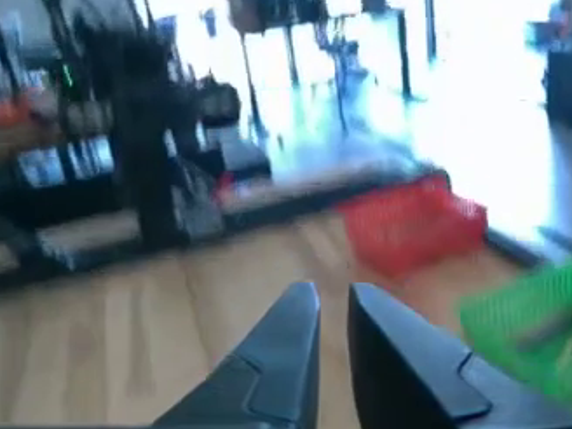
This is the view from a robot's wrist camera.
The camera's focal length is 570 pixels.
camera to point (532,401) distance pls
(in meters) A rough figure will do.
roughly 0.06 meters
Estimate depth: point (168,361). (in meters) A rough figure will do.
roughly 0.56 meters
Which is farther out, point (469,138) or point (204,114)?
point (469,138)
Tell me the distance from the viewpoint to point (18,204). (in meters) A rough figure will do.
roughly 1.55 meters
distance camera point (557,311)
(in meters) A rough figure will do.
roughly 0.52 meters
